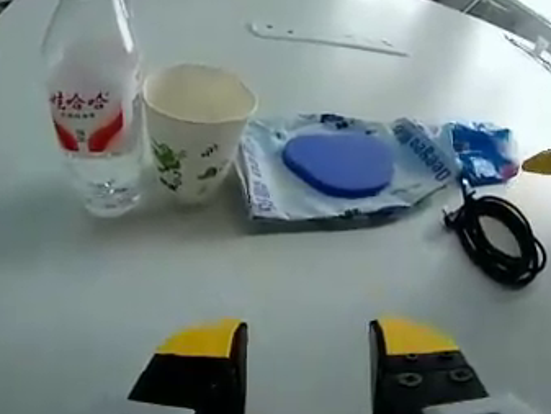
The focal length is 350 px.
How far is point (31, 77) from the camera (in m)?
0.28
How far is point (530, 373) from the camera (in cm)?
20.4
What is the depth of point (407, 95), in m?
0.47
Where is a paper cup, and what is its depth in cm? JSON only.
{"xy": [198, 105], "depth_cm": 22.7}
